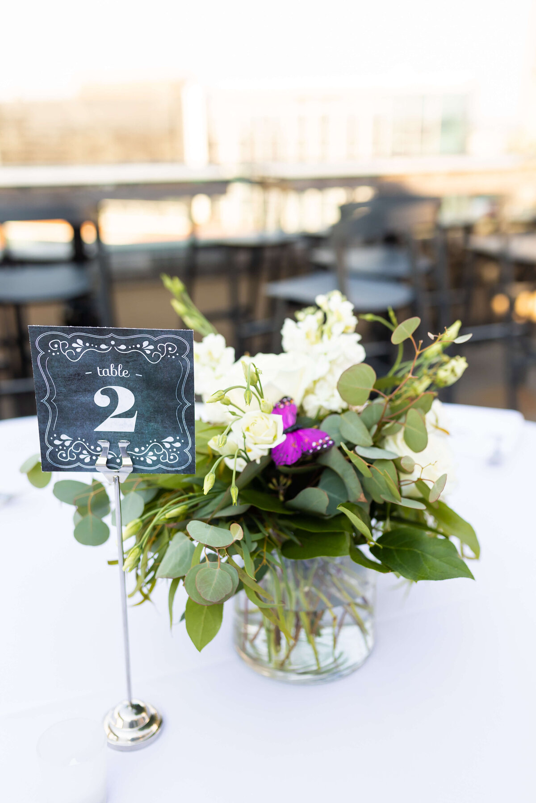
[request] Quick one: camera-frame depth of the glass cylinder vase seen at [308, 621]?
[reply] About 69.6 centimeters.
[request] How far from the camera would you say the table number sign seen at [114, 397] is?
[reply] About 61.0 centimeters.
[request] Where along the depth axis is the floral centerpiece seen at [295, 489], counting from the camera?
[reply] About 69.4 centimeters.
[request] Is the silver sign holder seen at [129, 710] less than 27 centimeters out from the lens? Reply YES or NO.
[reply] NO.
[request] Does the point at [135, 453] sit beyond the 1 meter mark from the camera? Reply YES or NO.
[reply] NO.
